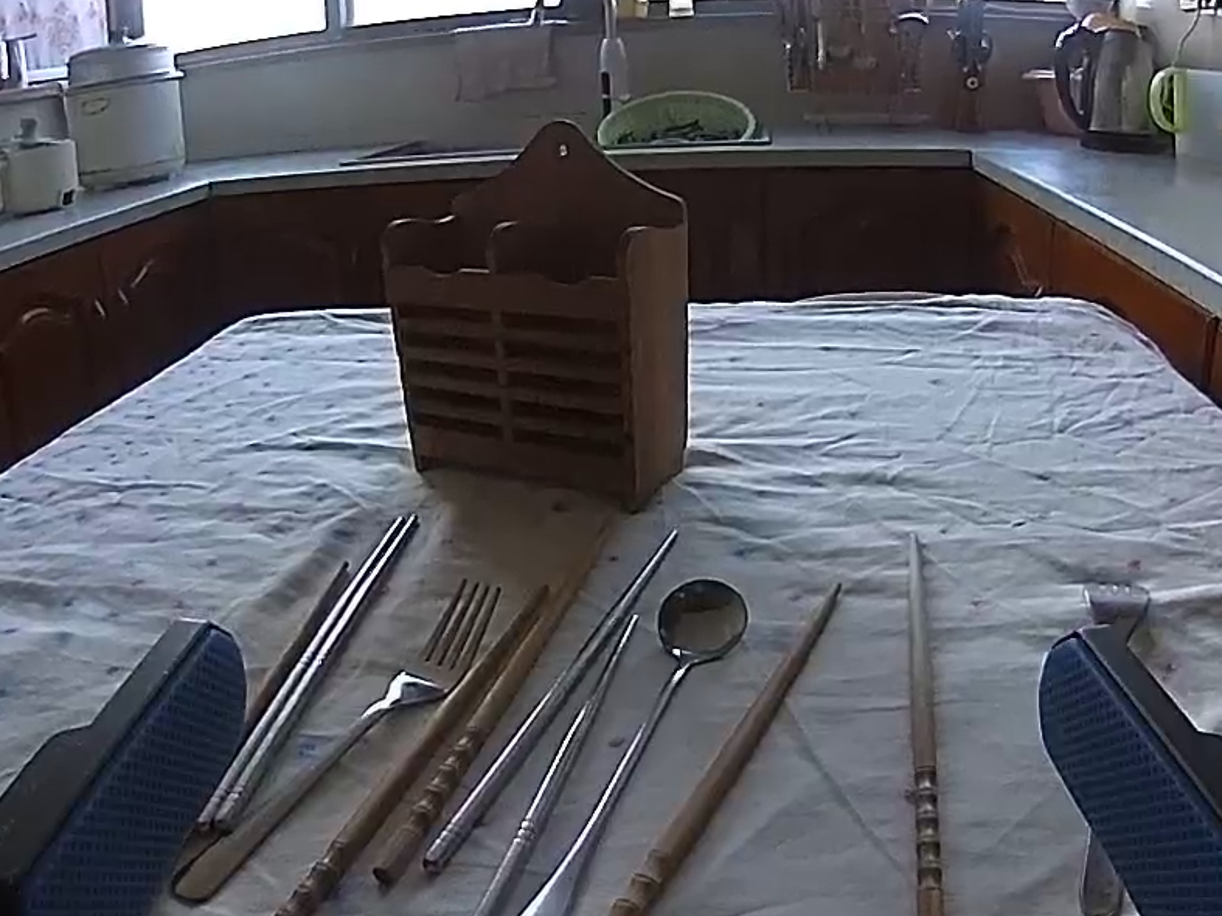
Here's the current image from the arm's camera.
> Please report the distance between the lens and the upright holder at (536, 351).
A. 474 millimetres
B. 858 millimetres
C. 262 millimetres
A. 474 millimetres
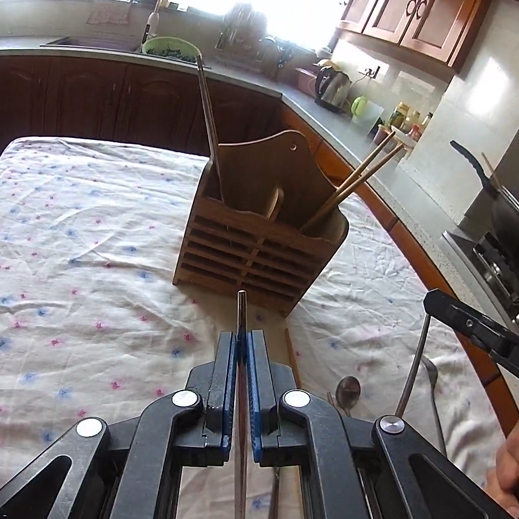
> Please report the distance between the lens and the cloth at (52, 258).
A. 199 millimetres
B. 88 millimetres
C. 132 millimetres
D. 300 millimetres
D. 300 millimetres
